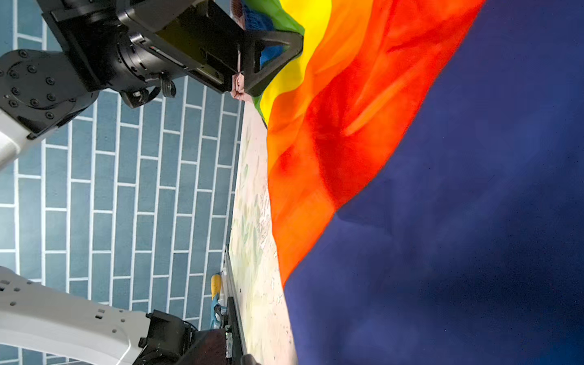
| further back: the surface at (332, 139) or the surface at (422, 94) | the surface at (332, 139) |
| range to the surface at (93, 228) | 69.7 cm |
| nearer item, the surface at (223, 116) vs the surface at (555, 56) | the surface at (555, 56) |
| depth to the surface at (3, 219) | 65.1 cm |
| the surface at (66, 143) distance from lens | 64.2 cm |
